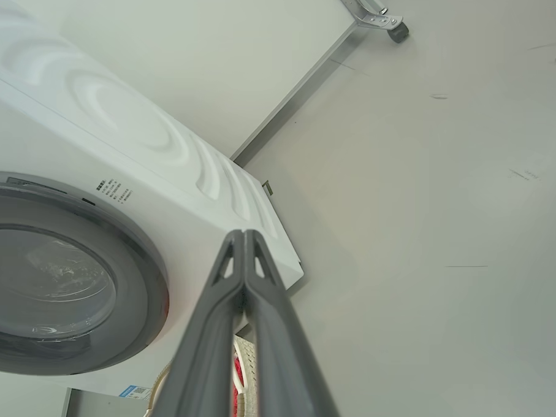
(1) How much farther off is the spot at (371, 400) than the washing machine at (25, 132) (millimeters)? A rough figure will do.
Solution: 82
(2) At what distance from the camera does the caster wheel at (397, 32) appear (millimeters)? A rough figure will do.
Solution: 822
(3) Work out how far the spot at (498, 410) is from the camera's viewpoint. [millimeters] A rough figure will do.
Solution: 341
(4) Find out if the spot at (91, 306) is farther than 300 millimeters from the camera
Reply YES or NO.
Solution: YES
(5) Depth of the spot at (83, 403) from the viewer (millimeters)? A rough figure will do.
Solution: 1050
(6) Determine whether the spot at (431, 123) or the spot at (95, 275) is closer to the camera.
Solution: spot at (95, 275)
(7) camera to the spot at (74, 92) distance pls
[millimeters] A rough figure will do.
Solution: 457
